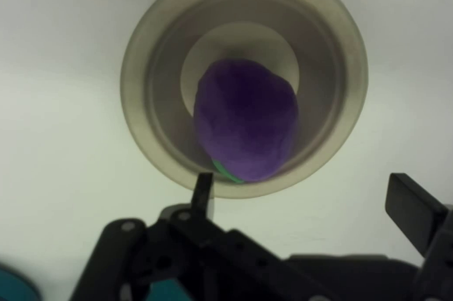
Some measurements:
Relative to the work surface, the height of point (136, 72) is 3.7 cm.
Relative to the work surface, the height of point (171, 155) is 3.5 cm.
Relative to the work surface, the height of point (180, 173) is 3.7 cm.
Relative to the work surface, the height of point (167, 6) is 3.6 cm.
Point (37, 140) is 0.0 cm above the work surface.
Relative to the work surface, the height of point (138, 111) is 3.8 cm.
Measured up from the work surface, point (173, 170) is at 3.8 cm.
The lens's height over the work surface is 23.4 cm.
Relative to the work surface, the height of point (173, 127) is 2.3 cm.
